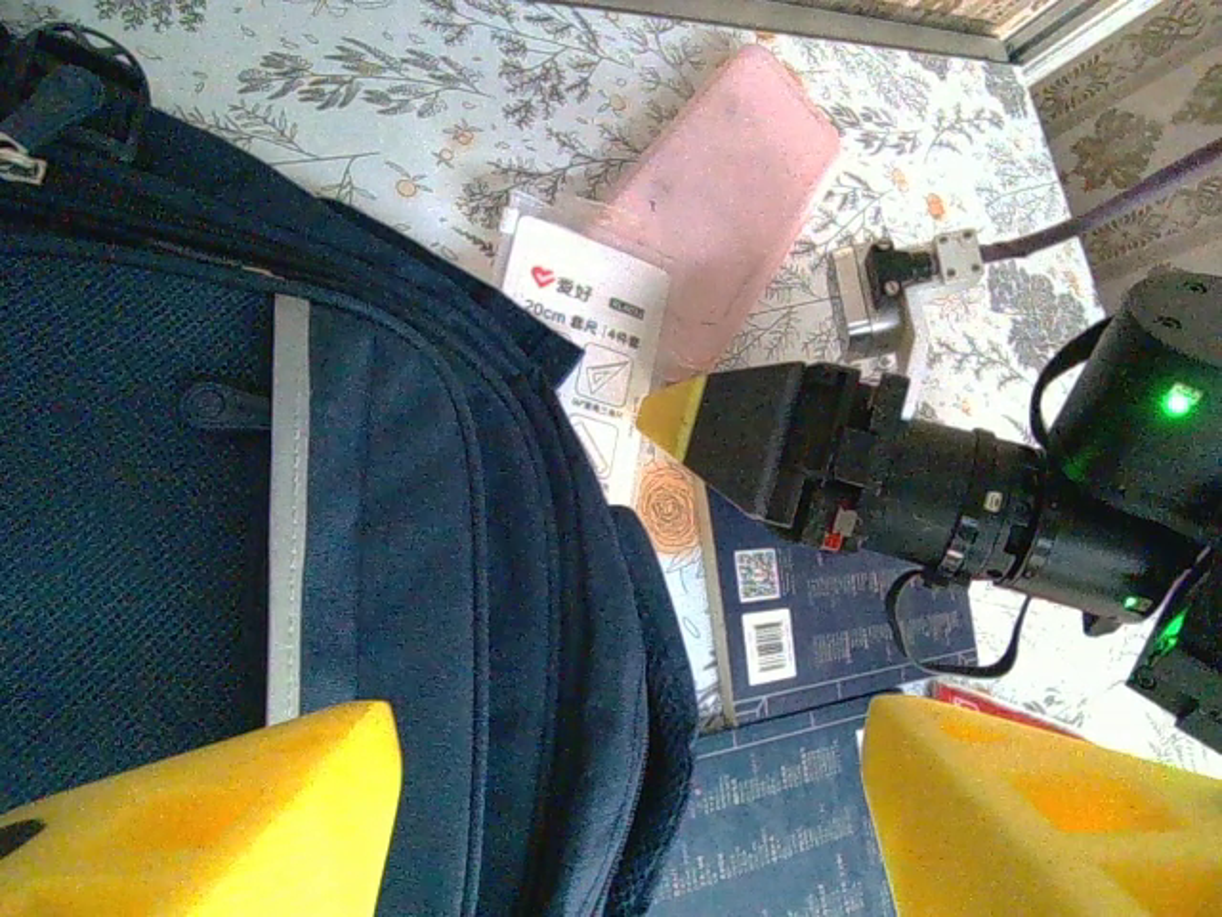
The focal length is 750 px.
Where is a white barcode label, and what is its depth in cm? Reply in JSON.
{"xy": [766, 629], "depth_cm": 36.1}
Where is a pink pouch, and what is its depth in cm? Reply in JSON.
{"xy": [715, 199], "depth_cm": 37.5}
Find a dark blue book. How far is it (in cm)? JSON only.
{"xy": [774, 841], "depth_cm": 33.9}
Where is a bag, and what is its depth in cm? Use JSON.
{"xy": [273, 415], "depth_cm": 20.1}
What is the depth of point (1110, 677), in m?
0.515
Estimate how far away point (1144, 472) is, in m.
0.222
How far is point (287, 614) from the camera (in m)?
0.193
